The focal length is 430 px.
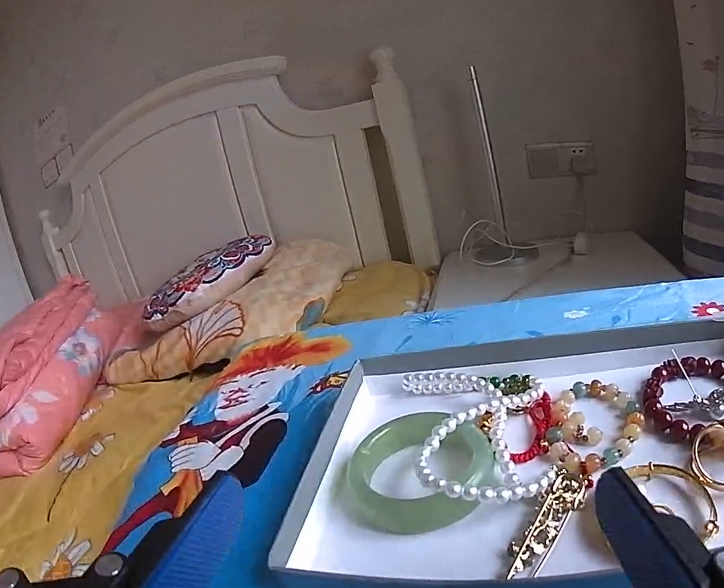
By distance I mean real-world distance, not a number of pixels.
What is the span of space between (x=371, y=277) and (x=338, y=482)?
805 mm

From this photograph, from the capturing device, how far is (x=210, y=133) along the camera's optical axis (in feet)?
3.687

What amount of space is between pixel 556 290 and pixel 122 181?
1.354m

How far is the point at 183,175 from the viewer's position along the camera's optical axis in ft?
3.929

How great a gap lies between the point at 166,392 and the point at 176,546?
84.6cm

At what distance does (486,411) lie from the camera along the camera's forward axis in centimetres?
23.7

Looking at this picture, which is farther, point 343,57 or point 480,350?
point 343,57

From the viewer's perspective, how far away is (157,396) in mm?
810

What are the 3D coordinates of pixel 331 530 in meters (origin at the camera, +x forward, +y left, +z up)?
(0.197, 0.019, -0.121)

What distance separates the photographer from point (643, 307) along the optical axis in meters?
0.317

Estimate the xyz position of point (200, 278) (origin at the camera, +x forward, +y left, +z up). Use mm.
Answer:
(903, 359, 43)

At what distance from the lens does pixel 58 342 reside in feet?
2.796

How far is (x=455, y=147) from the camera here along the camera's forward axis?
1.014 metres

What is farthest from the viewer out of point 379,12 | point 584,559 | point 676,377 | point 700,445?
point 379,12

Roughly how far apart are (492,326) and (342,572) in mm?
249

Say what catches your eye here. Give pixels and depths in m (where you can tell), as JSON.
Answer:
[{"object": "gold hair clip", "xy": [549, 523], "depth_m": 0.158}, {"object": "white pearl bracelet", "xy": [477, 454]}, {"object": "green jade bangle", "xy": [414, 474]}, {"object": "pink quilt", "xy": [13, 384]}]

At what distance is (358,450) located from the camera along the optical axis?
8.77 inches
